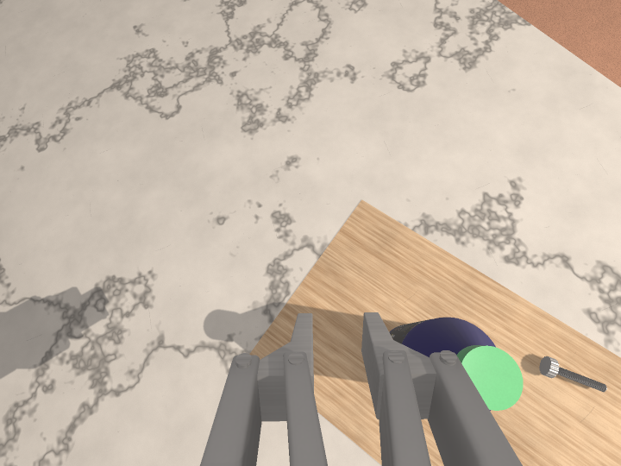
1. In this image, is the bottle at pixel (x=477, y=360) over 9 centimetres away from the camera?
yes
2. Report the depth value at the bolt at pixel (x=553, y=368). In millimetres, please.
The bolt at pixel (x=553, y=368) lies at roughly 313 millimetres from the camera.
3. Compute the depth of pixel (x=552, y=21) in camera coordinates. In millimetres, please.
In this image, the depth of pixel (x=552, y=21) is roughly 1460 millimetres.
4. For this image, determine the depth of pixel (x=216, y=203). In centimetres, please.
Pixel (x=216, y=203) lies at roughly 42.1 centimetres from the camera.
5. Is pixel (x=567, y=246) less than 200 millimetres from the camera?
no
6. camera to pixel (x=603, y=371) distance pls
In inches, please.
The z-distance from the camera to pixel (x=603, y=371) is 12.8 inches.
